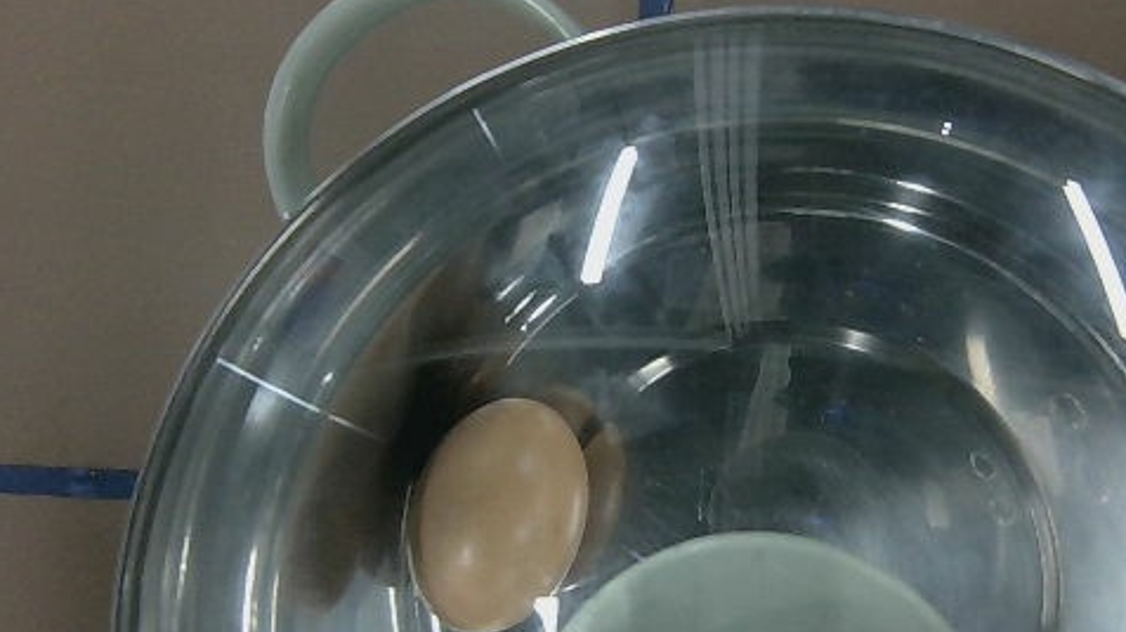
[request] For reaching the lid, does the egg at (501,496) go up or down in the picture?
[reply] up
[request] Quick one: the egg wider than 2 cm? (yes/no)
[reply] yes
